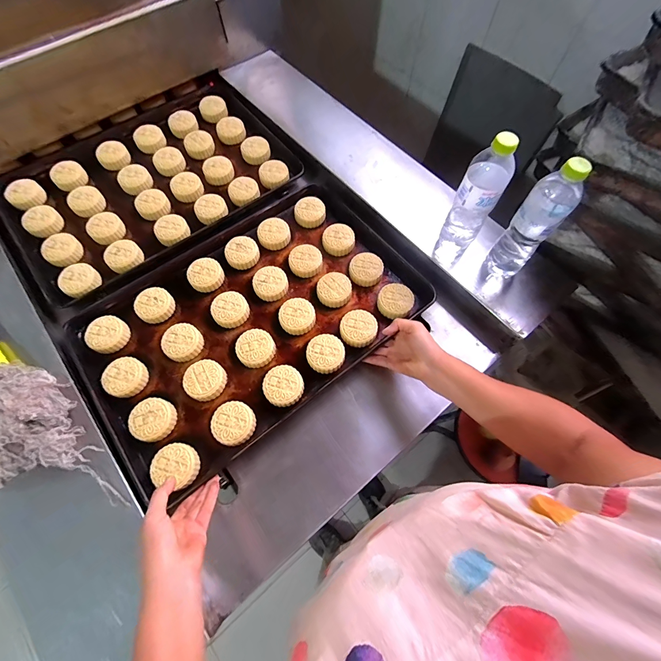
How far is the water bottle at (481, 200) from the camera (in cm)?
55.5
